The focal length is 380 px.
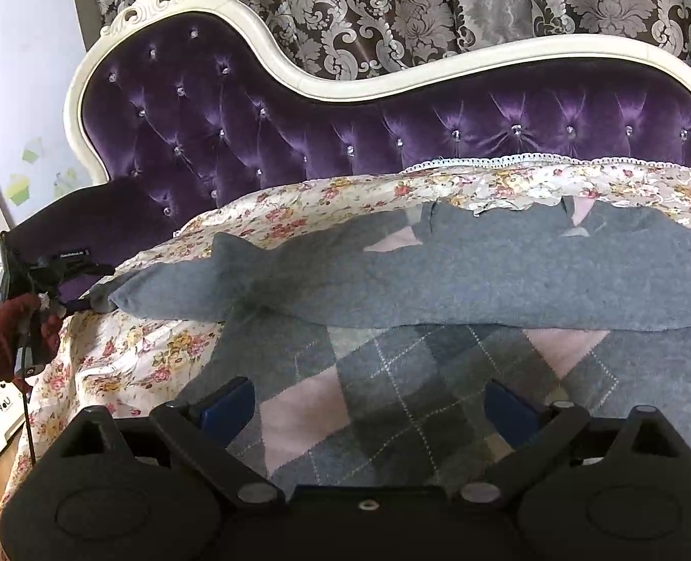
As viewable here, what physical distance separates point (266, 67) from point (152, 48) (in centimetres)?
25.9

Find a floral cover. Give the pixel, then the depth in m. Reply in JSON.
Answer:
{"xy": [138, 358], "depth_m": 0.335}

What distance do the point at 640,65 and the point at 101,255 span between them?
36.77 inches

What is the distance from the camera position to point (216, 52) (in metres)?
0.606

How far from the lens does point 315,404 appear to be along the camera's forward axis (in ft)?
0.707

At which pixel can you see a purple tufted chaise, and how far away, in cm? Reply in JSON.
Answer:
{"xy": [315, 130], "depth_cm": 63.4}

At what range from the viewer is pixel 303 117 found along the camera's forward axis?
2.077ft

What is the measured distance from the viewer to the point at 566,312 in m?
0.216

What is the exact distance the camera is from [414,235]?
0.358 metres

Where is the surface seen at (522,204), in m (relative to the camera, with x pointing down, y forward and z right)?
(-0.086, 0.379, 0.193)

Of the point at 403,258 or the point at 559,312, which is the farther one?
the point at 403,258

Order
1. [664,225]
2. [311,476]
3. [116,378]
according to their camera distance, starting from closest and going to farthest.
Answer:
1. [311,476]
2. [664,225]
3. [116,378]

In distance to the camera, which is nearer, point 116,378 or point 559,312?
point 559,312

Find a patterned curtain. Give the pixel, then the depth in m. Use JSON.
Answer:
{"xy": [417, 8], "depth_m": 0.479}

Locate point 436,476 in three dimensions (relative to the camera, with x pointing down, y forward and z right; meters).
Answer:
(0.089, 0.152, 0.040)

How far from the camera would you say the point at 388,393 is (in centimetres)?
20.8

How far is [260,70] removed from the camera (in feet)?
2.049

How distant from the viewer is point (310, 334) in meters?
0.277

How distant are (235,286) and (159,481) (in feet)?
1.053

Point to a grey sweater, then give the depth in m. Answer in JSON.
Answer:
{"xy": [467, 277], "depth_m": 0.279}
